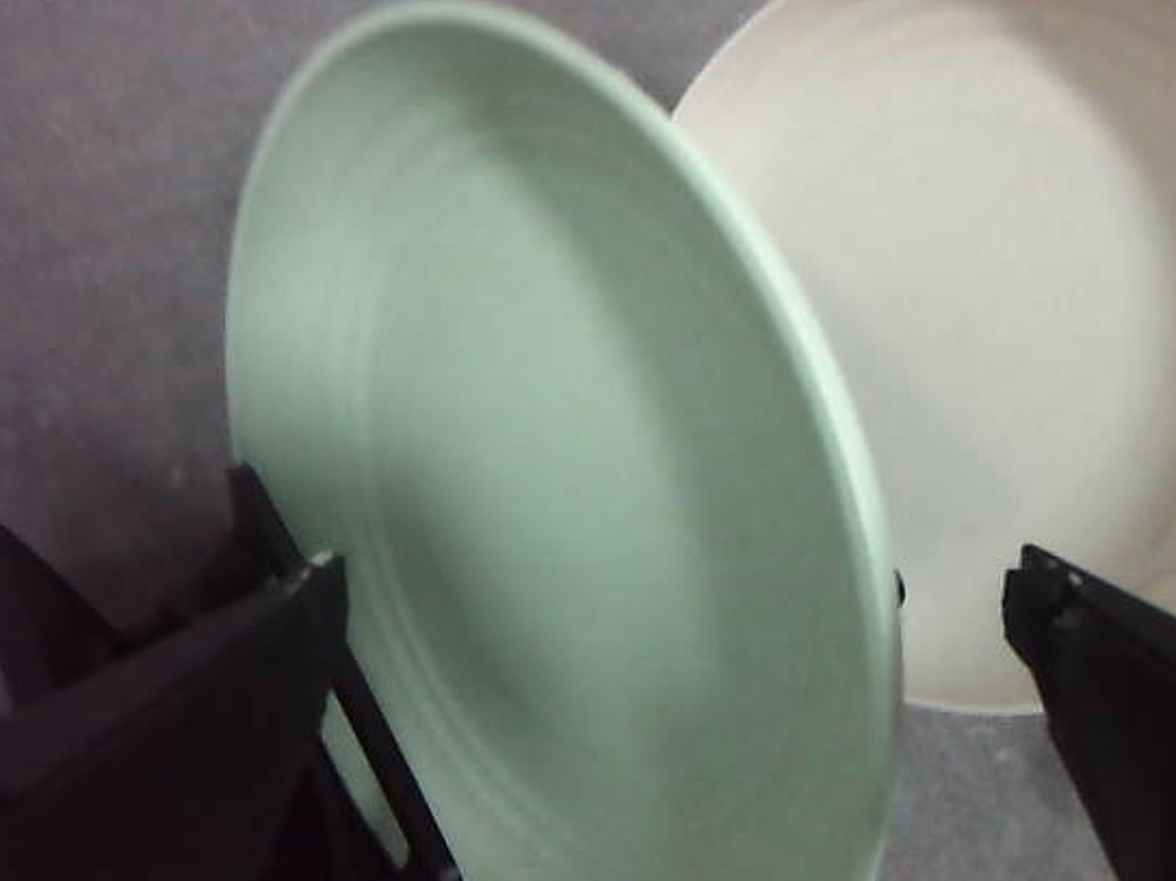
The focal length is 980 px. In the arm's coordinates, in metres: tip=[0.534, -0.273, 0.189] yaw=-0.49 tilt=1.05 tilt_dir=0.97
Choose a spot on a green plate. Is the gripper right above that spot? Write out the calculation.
Green plate: at (533, 384)
Spot straight below the gripper: (593, 796)
Gap right in the image ≈ -0.023 m
Gap up in the image ≈ 0.066 m
Image right, in the arm's axes = (cos(yaw), sin(yaw)) = (cos(-0.49), sin(-0.49)) = (0.882, -0.471)
Image up, in the arm's axes = (-sin(yaw), cos(yaw)) = (0.471, 0.882)
Move = gap right × image right + gap up × image up = -0.023 × (0.882, -0.471) + 0.066 × (0.471, 0.882) = (0.011, 0.069) m
Goal = tip + move = (0.534, -0.273) + (0.011, 0.069) = (0.545, -0.204) m
Length of the move = √(0.011² + 0.069²) = 0.070 m
Lined up (within 0.02 m)? 0.070 ≥ 0.02, so no
